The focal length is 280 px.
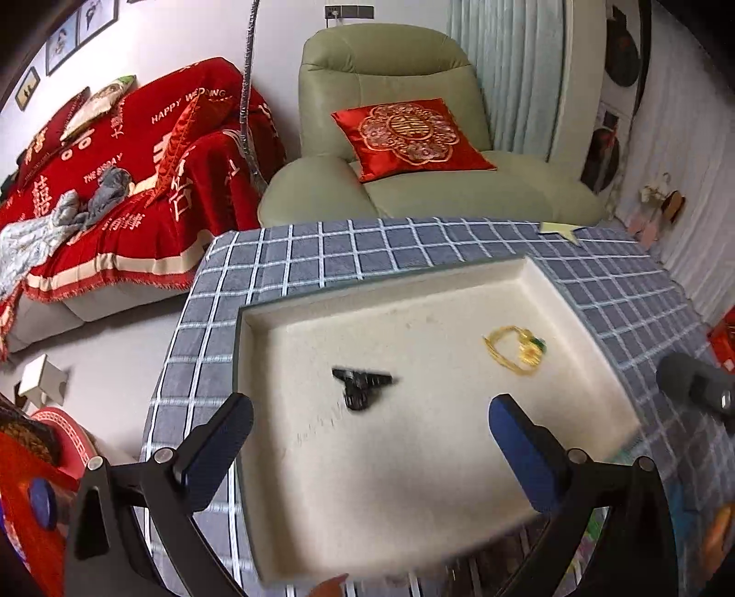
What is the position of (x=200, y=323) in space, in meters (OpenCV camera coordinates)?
(-0.170, 0.009, 0.248)

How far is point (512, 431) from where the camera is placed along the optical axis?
8.6cm

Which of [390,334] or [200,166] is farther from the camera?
[200,166]

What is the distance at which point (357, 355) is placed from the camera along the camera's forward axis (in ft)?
0.74

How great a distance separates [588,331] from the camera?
20.0cm

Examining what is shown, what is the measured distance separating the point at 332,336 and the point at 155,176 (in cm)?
131.7

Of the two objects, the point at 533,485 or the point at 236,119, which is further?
the point at 236,119

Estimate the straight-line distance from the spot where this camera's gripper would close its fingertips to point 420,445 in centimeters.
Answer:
7.8

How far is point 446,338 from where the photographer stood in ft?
0.77

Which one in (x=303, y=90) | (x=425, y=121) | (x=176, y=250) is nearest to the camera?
(x=176, y=250)

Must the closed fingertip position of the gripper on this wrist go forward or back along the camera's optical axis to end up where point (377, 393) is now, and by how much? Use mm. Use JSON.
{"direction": "forward", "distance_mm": 72}

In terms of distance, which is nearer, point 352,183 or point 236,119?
point 352,183

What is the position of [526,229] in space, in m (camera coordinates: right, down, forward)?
(0.231, -0.126, 0.361)

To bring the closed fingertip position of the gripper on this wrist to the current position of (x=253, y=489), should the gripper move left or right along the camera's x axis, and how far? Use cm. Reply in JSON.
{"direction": "left", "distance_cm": 7.1}

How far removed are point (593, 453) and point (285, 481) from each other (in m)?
0.24

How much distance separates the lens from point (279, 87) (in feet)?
3.35

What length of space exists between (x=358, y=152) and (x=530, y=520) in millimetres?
897

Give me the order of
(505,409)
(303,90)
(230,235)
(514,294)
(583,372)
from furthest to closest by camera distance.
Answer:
(303,90)
(230,235)
(514,294)
(583,372)
(505,409)

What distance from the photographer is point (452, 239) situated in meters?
0.34

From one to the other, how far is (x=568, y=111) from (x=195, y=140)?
4.514 feet

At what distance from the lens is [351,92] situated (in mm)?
813

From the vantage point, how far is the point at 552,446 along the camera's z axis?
6.9 centimetres

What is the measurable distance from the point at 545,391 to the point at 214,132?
0.97 meters

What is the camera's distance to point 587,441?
6.39 inches

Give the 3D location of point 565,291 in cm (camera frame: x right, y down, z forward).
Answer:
(23.0, -2.7, 27.6)

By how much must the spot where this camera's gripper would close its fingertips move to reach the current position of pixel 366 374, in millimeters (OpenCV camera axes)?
(-3, 8, 68)

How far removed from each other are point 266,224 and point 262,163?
62.8cm
